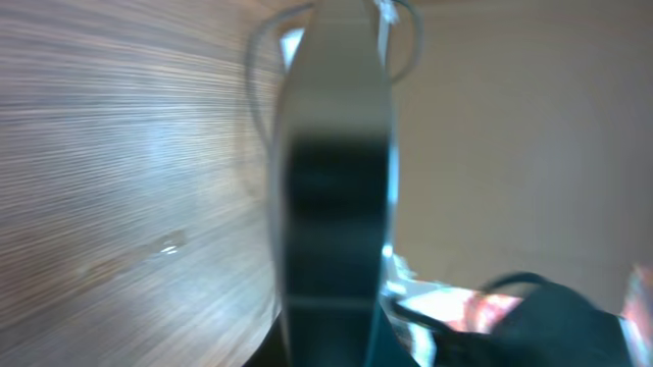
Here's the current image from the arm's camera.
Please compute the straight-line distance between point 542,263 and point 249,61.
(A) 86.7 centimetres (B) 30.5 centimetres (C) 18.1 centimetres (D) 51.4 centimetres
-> A
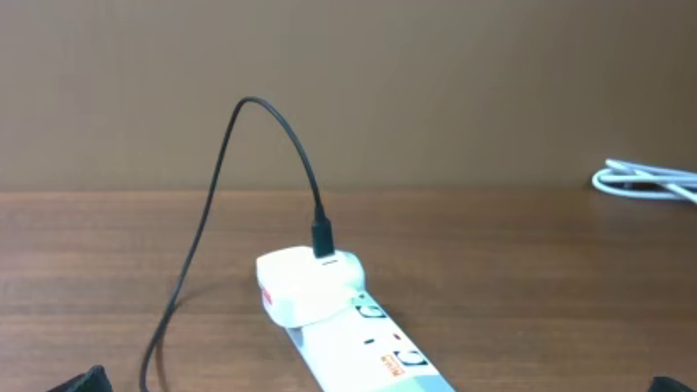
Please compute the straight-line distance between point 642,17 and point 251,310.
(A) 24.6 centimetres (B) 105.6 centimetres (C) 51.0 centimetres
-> C
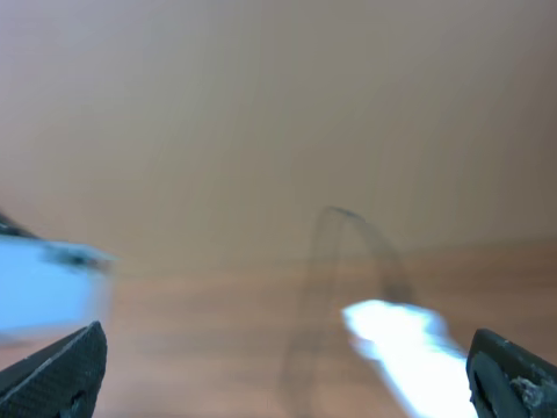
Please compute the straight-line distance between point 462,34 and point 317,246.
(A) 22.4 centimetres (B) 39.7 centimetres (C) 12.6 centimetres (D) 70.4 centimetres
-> B
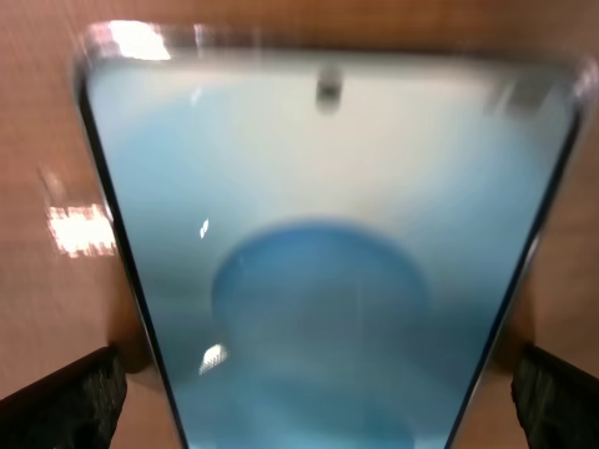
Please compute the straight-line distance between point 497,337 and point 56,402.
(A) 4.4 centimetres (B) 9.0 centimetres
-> B
